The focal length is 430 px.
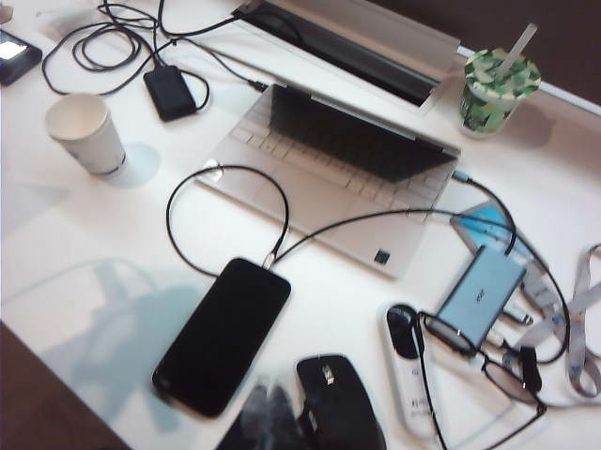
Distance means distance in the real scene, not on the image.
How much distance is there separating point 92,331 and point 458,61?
0.64 m

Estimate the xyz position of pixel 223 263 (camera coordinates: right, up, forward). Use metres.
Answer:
(-0.098, -0.048, 0.503)

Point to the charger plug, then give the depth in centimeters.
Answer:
(271, 263), 49.8 centimeters

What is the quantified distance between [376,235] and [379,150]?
0.431 ft

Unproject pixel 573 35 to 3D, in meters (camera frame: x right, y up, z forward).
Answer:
(0.341, 0.241, 0.545)

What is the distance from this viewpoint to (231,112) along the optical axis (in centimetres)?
62.4

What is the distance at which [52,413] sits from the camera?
1.06 metres

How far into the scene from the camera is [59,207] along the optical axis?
54.1 cm

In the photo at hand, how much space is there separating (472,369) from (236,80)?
0.51 meters

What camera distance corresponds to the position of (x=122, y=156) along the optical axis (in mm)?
560

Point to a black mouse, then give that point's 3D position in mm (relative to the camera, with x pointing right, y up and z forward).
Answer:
(339, 402), at (31, -163, 390)

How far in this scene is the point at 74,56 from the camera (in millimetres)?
683

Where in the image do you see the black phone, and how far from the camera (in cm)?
(223, 333), 45.3 cm

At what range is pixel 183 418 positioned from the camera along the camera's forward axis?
1.379ft

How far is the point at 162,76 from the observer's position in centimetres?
63.3

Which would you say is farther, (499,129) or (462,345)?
(499,129)

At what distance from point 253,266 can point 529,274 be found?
12.37 inches

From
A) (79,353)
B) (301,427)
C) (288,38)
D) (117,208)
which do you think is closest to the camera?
(301,427)

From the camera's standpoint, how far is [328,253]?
1.672ft

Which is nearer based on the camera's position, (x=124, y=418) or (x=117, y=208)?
(x=124, y=418)
